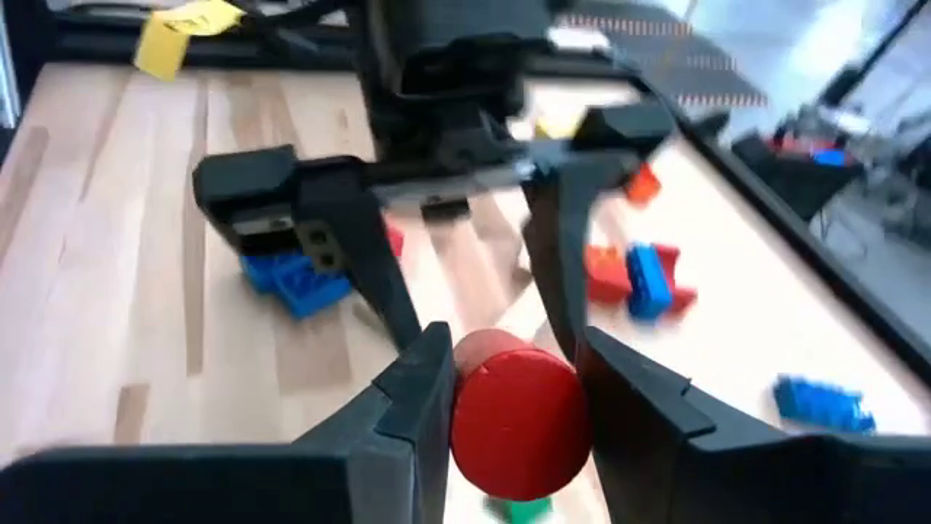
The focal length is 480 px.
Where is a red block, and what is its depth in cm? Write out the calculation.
Pixel: (521, 430)
Edges: (453, 414), (586, 414)
Span in the image = 586 - 453 = 133 px
True span ≈ 2.6 cm
Depth = focal length * true span / span in the image = 480 * 2.6 / 133 = 9.4 cm
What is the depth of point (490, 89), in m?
0.18
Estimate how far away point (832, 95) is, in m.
3.09
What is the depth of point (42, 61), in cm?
46.0
